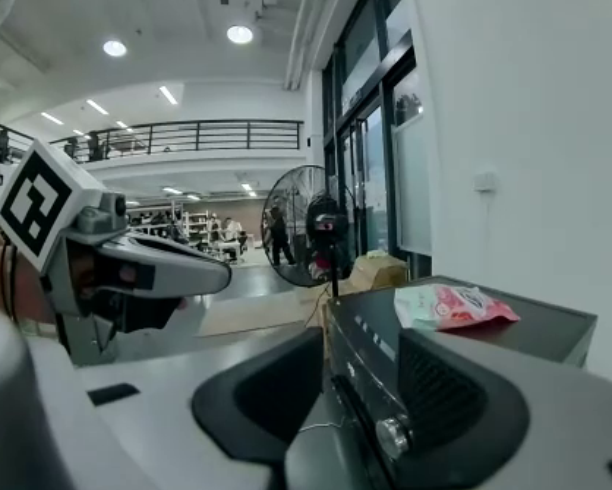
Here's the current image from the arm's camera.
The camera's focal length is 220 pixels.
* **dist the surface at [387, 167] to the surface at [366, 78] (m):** 1.63
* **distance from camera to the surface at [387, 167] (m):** 2.23
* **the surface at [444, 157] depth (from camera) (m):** 1.01
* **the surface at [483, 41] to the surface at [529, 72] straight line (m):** 0.33
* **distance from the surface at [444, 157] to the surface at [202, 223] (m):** 6.92
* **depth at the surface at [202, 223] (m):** 6.71
